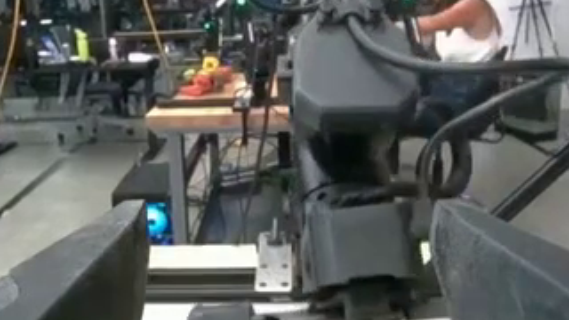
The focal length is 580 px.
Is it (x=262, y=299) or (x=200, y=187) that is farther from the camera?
(x=200, y=187)

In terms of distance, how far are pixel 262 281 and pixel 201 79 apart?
1.701m

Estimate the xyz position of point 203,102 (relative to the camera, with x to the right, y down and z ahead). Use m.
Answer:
(-0.321, -0.227, 2.236)

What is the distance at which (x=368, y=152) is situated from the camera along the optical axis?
0.301m

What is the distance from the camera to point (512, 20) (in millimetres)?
4835

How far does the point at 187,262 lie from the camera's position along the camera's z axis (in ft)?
2.969

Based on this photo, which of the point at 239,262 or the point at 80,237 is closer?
the point at 80,237

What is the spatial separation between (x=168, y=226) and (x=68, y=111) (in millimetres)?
3068

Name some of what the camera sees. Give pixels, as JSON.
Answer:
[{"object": "person", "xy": [457, 6]}]

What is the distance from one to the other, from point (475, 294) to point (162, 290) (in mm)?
768

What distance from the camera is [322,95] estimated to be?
285mm

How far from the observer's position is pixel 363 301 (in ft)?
0.980

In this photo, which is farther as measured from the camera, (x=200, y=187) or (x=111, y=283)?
(x=200, y=187)

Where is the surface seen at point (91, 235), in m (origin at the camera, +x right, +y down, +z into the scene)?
(-0.030, 0.012, 0.087)

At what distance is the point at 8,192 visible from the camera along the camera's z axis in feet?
12.512

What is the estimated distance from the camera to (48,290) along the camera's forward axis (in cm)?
6.8

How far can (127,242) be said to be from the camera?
0.088 m

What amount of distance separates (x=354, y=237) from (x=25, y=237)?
10.693 ft
